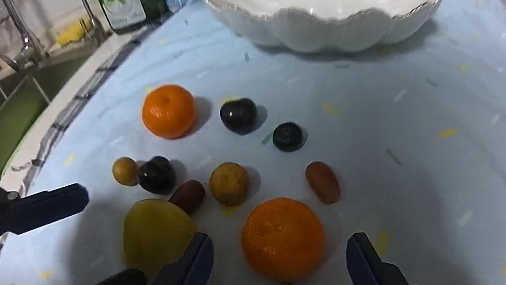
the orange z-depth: 12.8 cm
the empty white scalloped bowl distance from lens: 35.2 cm
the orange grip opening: 4.4 cm
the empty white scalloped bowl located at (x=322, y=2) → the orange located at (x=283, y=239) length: 34.9 cm
